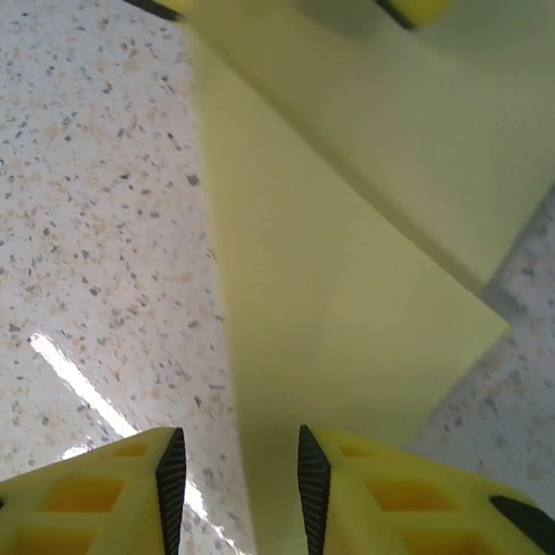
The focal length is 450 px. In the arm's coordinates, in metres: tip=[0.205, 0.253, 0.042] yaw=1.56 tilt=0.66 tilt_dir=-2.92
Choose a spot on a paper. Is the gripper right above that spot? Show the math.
Paper: pixel (339, 301)
Going straight down, the gripper lands at: (263, 426)
Offset right in the picture ≈ 0.023 m
Offset up in the picture ≈ 0.035 m
Picture right, in the arm's axes = (cos(yaw), sin(yaw)) = (cos(1.56), sin(1.56)) = (0.011, 1.000)
Picture up, in the arm's axes = (-sin(yaw), cos(yaw)) = (-1.000, 0.011)
Move = offset right * picture right + offset up * picture up = 0.023 * (0.011, 1.000) + 0.035 * (-1.000, 0.011) = (-0.035, 0.023) m
Target = tip + move = (0.205, 0.253) + (-0.035, 0.023) = (0.170, 0.276) m
Length of the move = sqrt((-0.035)^2 + 0.023^2) = 0.042 m
Lined up (within 0.02 m)? 0.042 >= 0.02, so no
